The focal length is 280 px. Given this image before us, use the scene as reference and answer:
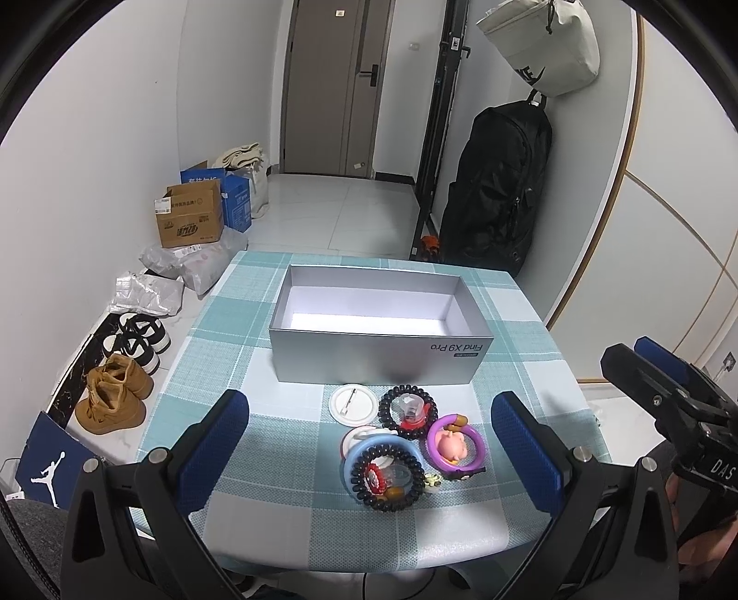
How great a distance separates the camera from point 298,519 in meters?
0.15

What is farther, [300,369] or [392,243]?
[392,243]

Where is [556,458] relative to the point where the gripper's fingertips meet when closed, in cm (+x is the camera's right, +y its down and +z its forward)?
(5.3, 0.6, -7.1)

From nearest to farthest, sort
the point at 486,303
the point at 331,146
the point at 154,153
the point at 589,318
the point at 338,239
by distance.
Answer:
the point at 486,303
the point at 589,318
the point at 154,153
the point at 338,239
the point at 331,146

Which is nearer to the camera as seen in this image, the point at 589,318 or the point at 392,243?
the point at 589,318

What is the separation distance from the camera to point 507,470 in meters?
0.19

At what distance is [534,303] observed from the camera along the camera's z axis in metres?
0.55

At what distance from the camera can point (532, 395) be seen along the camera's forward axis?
0.25 m

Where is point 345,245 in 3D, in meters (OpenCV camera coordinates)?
(-0.109, -0.333, 1.333)

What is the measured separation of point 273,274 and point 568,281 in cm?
50.8

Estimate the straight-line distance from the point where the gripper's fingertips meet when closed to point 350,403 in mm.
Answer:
106

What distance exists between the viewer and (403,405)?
222 millimetres

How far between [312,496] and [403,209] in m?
1.88

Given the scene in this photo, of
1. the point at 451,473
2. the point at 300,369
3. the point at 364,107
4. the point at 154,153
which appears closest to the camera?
the point at 451,473

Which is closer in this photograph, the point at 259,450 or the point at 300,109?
the point at 259,450

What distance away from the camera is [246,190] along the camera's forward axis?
123.6cm

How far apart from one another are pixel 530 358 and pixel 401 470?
0.21m

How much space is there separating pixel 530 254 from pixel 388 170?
208.3cm

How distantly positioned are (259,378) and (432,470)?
166mm

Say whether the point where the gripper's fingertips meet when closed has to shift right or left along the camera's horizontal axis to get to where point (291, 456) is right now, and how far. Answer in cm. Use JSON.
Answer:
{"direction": "left", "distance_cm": 5.7}

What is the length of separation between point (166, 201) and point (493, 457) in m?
1.20

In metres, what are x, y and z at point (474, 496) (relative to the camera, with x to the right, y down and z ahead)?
(0.080, 0.137, 0.172)

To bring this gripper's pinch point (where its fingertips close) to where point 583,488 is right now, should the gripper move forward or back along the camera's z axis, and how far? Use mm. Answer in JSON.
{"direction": "back", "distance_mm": 85}

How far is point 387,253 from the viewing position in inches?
51.85

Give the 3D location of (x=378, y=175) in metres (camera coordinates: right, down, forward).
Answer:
(0.089, -1.249, 2.329)

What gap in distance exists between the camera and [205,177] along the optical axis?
102.7 centimetres

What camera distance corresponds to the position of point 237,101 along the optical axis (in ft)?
4.22
